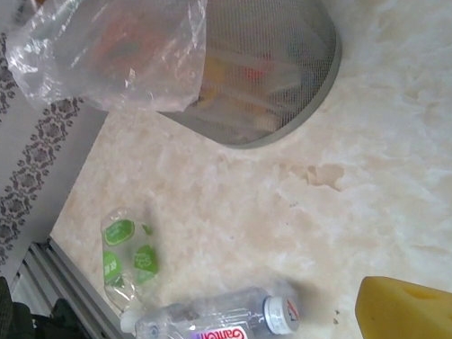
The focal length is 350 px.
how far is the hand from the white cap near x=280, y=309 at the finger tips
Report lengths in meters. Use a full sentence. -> Distance from the claw tips to the white cap near x=280, y=309 is estimated at 0.242 m.
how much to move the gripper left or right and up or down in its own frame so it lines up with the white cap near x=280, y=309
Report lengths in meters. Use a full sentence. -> The sideways and vertical offset from the gripper's axis to the white cap near x=280, y=309 is 0.085 m to the right and 0.173 m down.
